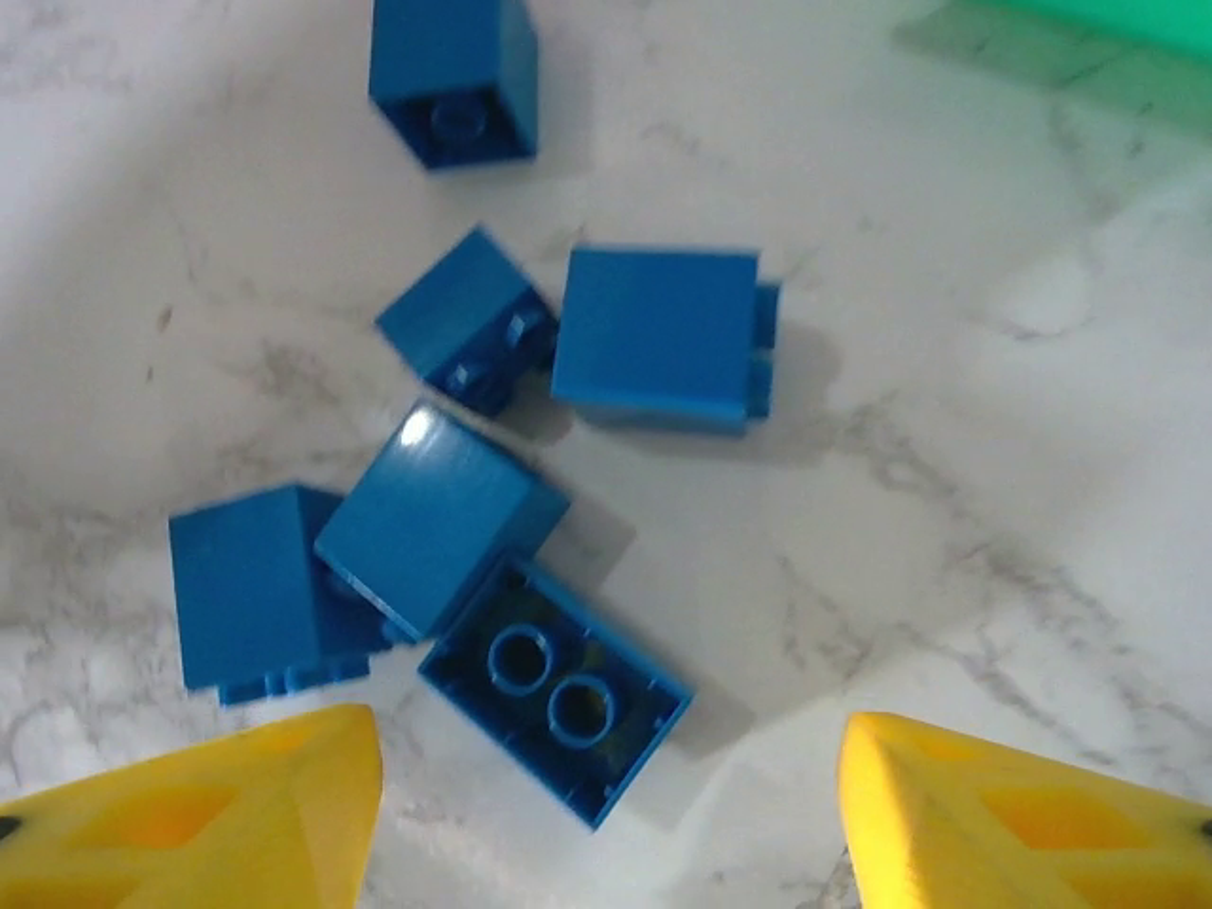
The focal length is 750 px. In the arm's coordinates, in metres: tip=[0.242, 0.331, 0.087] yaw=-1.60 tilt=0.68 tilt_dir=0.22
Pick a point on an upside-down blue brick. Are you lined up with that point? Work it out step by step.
Upside-down blue brick: at (553, 688)
Going straight down, the gripper lands at: (665, 708)
Error right in the picture ≈ -0.024 m
Error up in the picture ≈ 0.002 m
Picture right, in the arm's axes = (cos(yaw), sin(yaw)) = (cos(-1.60), sin(-1.60)) = (-0.029, -1.000)
Picture up, in the arm's axes = (-sin(yaw), cos(yaw)) = (1.000, -0.029)
Move = error right · picture right + error up · picture up = -0.024 · (-0.029, -1.000) + 0.002 · (1.000, -0.029) = (0.003, 0.024) m
Goal = tip + move = (0.242, 0.331) + (0.003, 0.024) = (0.245, 0.355) m
Length of the move = √(0.003² + 0.024²) = 0.024 m
Lined up (within 0.02 m)? 0.024 ≥ 0.02, so no
